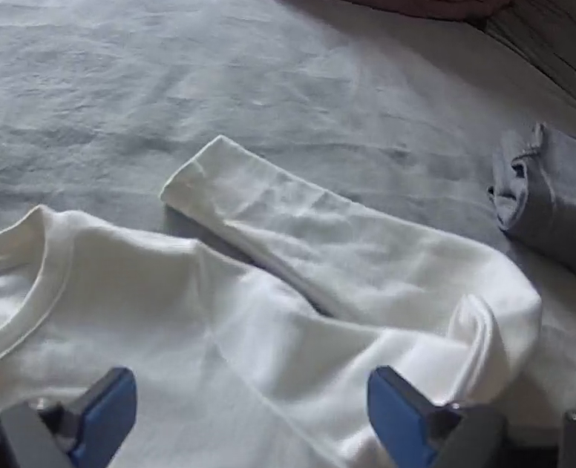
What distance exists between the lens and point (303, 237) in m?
0.320

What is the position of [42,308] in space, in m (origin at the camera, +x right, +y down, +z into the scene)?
(-0.103, 0.031, 0.217)

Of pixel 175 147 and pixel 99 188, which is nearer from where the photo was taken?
pixel 99 188

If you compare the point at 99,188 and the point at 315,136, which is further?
the point at 315,136

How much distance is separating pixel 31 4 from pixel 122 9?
0.094m

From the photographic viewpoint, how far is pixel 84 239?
243 mm

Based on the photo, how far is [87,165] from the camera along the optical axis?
313 millimetres

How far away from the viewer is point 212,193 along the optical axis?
0.324 metres

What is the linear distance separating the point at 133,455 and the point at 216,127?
10.10 inches

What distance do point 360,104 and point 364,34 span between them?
9.40 inches

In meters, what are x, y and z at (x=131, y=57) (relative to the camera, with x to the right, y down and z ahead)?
(-0.130, -0.149, 0.437)

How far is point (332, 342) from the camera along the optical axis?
24.8cm

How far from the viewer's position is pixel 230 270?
26.7 cm

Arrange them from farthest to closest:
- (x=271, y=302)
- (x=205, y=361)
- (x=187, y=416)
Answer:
(x=271, y=302), (x=205, y=361), (x=187, y=416)

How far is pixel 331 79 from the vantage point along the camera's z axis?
0.513 meters

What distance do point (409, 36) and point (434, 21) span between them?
169mm

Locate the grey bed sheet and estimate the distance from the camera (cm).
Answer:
(35, 36), 42.3 cm

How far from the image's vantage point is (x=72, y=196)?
0.949ft
